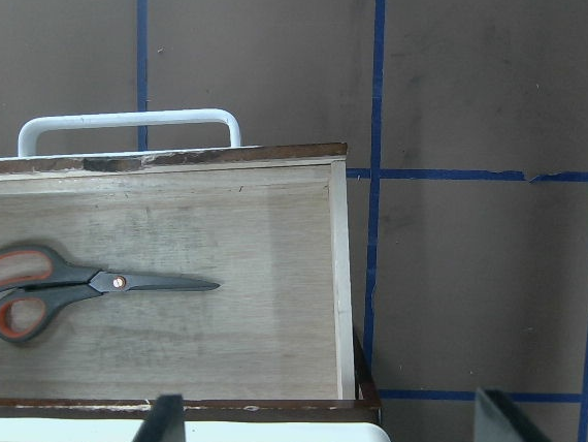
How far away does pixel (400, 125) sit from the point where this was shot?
488 millimetres
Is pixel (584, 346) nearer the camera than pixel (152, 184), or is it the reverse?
pixel (152, 184)
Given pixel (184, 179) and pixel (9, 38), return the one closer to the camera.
pixel (184, 179)
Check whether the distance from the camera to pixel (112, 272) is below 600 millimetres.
yes
